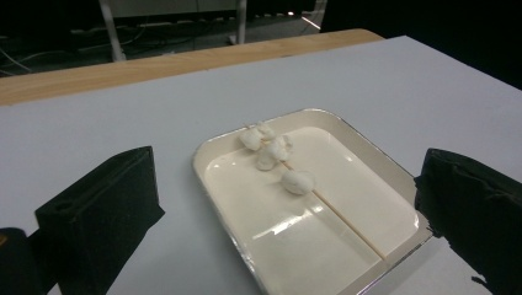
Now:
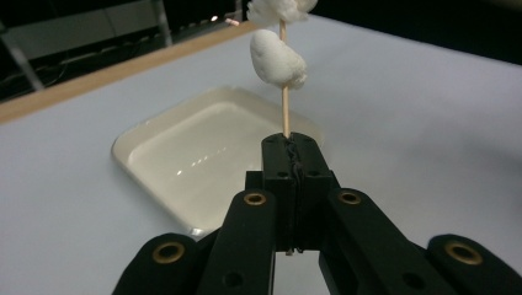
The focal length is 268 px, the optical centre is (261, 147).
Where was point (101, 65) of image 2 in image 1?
[174, 36]
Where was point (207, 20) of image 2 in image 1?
[283, 14]
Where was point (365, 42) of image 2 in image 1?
[485, 90]
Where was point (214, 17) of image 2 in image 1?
[290, 13]
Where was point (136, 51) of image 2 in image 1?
[208, 29]
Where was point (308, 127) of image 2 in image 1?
hidden
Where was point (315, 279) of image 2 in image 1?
out of view
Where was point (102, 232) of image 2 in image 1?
[164, 262]
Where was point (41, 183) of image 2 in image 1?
hidden
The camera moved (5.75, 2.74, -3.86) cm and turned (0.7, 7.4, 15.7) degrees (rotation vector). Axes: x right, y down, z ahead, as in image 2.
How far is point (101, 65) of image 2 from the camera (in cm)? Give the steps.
Match in image 1: (174, 36)
Lens distortion: small
Corrected for the turn = (174, 36) rotated by (-0.7, -7.4, -15.7) degrees = (106, 67)
Shift in x = 106 - 101 = 5 px, too small to triangulate
Depth: about 174.2 cm
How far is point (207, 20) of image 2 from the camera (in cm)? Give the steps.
Match in image 1: (283, 14)
Lens distortion: small
Corrected for the turn = (283, 14) rotated by (-0.7, -7.4, -15.7) degrees = (212, 21)
Shift in x = 212 - 207 = 5 px, too small to triangulate
Depth: about 234.1 cm
